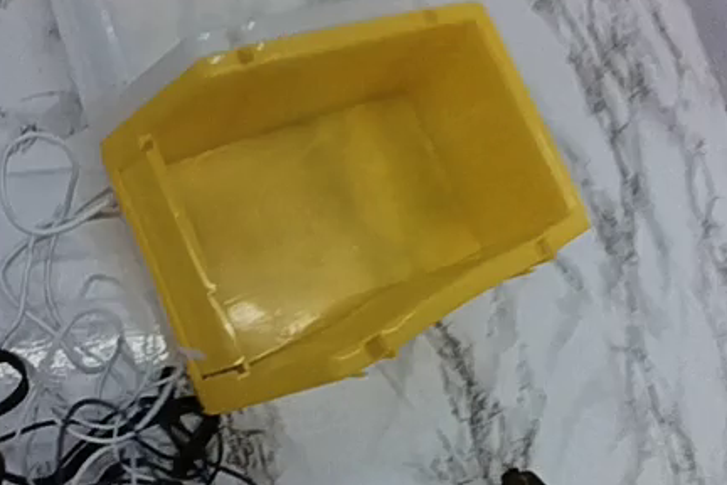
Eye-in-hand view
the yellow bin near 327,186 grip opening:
0.120 meters.
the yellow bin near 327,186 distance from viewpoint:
0.288 meters.
